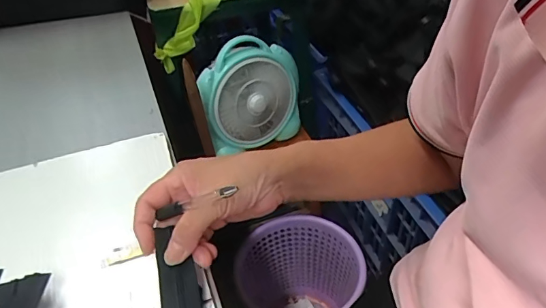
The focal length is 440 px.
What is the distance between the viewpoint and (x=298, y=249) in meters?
1.077

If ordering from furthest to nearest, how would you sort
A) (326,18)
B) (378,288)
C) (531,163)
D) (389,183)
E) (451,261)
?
1. (326,18)
2. (378,288)
3. (389,183)
4. (451,261)
5. (531,163)

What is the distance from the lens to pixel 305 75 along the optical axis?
1061 mm

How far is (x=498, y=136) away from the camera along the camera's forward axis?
27.2 cm

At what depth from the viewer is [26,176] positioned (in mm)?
511

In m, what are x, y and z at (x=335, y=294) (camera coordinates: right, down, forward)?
(0.159, 0.354, 1.114)

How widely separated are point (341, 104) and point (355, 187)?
2.182 feet

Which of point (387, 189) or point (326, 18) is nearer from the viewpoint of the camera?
point (387, 189)

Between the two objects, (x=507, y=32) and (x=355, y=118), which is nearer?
(x=507, y=32)

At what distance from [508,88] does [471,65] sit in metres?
0.036

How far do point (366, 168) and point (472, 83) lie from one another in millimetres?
153

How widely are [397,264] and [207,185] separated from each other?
0.251m

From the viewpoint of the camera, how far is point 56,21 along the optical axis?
0.817 m

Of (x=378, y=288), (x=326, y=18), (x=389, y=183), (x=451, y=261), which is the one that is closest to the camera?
(x=451, y=261)

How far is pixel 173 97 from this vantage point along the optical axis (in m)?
1.022

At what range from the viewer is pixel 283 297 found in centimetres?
112.8

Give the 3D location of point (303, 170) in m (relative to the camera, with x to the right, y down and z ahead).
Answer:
(0.027, 0.015, 0.393)

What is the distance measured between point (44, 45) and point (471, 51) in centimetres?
78.9

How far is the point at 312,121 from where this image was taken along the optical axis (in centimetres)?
109.2

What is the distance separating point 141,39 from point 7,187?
1.333ft

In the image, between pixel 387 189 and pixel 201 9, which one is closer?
pixel 387 189

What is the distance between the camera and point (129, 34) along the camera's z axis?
842 millimetres

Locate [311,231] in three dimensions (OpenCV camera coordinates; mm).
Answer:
(91, 182, 1042)
